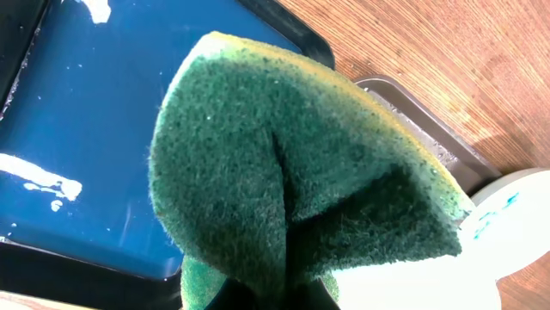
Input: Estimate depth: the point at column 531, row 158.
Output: Roughly 35.6 cm.
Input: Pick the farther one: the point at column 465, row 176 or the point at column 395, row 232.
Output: The point at column 465, row 176.
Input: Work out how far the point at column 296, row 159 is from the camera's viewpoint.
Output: Roughly 7.3 cm.
